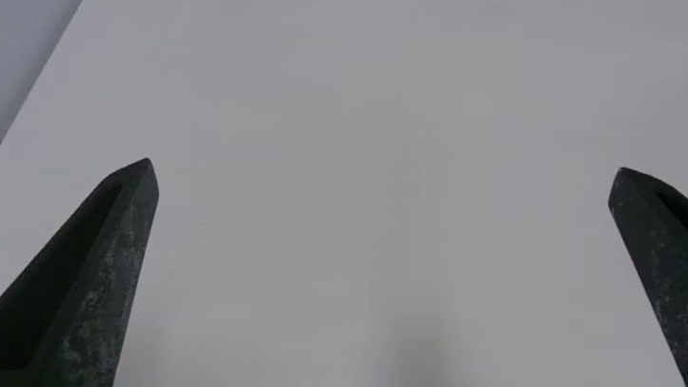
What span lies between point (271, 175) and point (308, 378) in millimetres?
103

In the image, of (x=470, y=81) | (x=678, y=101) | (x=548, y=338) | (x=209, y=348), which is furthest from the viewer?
(x=470, y=81)

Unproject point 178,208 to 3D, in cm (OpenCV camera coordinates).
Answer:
(-7.7, 0.7, 28.5)

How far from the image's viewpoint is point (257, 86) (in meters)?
0.33

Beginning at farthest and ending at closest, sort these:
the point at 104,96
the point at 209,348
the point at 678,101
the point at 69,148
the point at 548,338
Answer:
the point at 104,96, the point at 69,148, the point at 678,101, the point at 209,348, the point at 548,338

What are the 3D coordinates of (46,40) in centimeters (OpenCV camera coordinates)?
(-19.5, -10.0, 39.8)

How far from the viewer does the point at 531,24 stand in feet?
1.05

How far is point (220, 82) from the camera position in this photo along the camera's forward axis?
33.9cm

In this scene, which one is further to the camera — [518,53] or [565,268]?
[518,53]

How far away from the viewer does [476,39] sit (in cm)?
32.1

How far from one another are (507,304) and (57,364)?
0.582ft

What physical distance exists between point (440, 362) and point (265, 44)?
217 mm

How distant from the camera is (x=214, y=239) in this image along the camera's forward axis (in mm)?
269

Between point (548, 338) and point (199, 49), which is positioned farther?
point (199, 49)

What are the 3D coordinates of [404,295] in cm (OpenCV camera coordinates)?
(2.3, 3.9, 23.4)

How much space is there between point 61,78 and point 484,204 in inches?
10.67

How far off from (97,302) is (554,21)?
0.29 m

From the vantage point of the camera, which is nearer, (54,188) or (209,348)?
(209,348)

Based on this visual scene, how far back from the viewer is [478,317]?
222 millimetres

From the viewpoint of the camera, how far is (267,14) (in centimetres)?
37.3

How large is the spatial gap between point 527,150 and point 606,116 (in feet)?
0.13

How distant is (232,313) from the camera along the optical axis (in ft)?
0.80

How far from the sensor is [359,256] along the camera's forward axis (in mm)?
249
